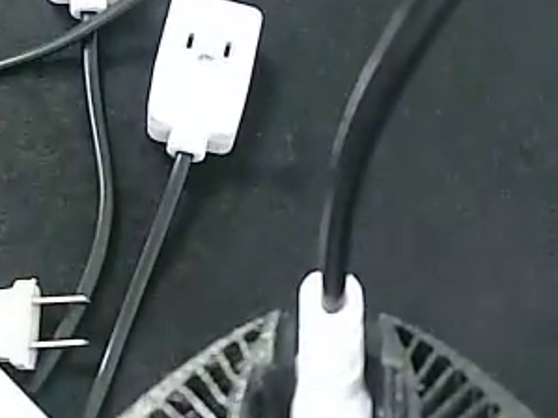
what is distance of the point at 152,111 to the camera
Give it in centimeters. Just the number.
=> 27.2
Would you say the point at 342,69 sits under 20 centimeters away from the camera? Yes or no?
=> No.
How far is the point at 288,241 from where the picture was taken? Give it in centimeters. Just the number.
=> 27.2
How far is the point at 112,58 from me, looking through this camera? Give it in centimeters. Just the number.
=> 29.2
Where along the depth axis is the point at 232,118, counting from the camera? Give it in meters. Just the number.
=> 0.270
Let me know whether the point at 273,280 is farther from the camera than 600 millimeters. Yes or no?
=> No.
